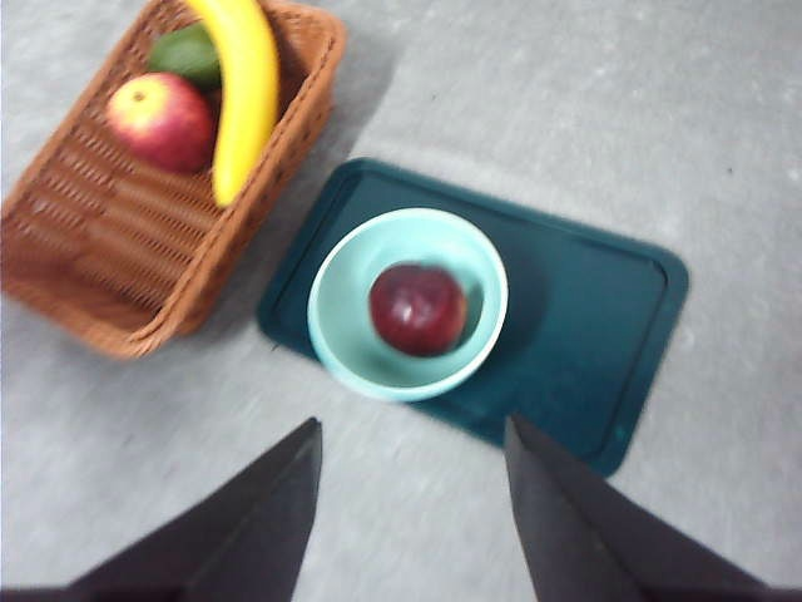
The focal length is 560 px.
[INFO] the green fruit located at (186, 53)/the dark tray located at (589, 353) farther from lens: The green fruit
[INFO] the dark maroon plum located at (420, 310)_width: 0.058 m
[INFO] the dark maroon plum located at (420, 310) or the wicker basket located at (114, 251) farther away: The wicker basket
